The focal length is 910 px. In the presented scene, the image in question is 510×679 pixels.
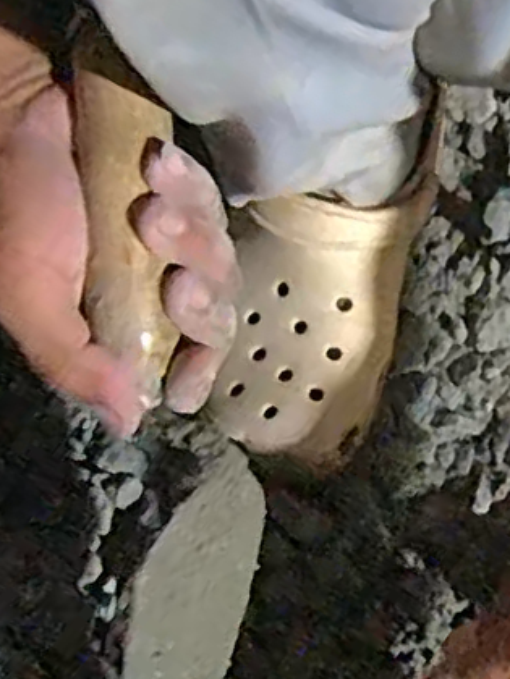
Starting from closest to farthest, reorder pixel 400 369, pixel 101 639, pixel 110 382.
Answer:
pixel 110 382 < pixel 101 639 < pixel 400 369

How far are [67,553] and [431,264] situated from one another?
24.9cm

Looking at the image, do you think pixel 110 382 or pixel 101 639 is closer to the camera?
pixel 110 382

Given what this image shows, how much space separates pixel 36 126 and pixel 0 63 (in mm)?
24

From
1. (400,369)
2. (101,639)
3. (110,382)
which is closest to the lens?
(110,382)

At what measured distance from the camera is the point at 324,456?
430 mm

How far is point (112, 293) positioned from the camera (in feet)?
1.067

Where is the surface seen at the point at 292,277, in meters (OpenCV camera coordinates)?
(0.018, -0.030, 0.447)

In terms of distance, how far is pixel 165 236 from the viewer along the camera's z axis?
31.9cm

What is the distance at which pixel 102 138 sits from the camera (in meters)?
0.329

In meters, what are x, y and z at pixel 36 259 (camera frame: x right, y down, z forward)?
(-0.076, -0.028, 0.326)

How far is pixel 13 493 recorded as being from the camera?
474mm

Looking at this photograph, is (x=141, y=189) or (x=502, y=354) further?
(x=502, y=354)

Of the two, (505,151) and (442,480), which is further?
(505,151)

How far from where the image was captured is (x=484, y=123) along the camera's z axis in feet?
1.737

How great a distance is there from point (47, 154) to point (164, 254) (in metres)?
0.057

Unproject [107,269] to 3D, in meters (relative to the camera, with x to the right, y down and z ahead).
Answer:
(-0.051, -0.024, 0.326)

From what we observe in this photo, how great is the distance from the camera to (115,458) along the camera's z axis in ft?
1.571

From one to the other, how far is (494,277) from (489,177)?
0.213 feet

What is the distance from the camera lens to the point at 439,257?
50.5cm

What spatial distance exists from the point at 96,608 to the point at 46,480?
0.072 meters

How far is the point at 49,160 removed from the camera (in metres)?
0.334

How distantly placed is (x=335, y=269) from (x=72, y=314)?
0.521 ft
